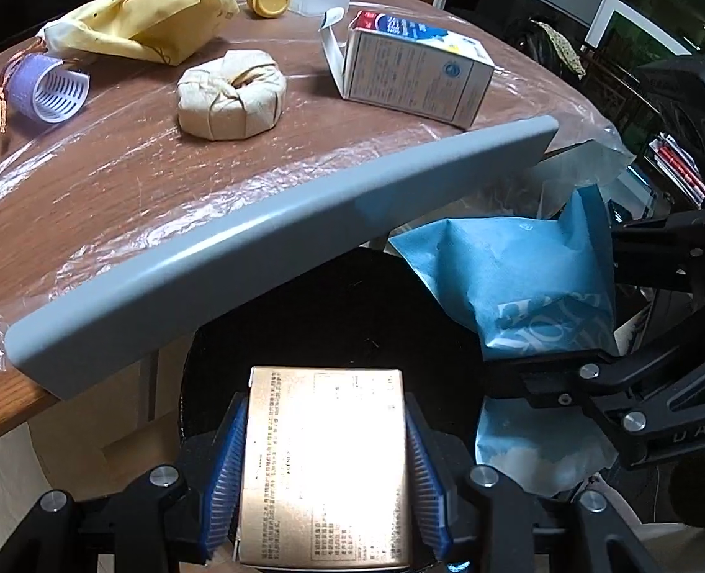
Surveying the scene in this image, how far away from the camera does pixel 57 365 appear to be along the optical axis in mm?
86

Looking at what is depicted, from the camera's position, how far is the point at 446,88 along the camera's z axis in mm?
185

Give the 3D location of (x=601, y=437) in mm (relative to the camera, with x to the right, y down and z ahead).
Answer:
(101, 57, 119)

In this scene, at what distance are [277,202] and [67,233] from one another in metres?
0.087

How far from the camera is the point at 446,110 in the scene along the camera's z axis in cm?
19.6

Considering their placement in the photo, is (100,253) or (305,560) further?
(100,253)

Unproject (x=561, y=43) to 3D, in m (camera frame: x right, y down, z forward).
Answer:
(1.054, -1.210, 1.390)

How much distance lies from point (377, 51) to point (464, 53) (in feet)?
0.151

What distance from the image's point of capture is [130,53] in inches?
6.76

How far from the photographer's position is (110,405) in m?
0.744

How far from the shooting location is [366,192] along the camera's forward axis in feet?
0.435

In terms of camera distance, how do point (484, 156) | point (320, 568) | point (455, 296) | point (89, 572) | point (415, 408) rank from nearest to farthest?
1. point (89, 572)
2. point (320, 568)
3. point (415, 408)
4. point (455, 296)
5. point (484, 156)

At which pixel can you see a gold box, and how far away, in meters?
(326, 462), 0.091 meters

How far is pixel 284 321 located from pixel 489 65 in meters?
0.209

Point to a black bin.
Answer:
[357, 319]

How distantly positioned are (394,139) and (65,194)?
0.159 metres

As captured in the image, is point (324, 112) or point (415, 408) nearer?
point (415, 408)

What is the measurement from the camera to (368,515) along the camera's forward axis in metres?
0.083

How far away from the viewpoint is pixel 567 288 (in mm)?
123
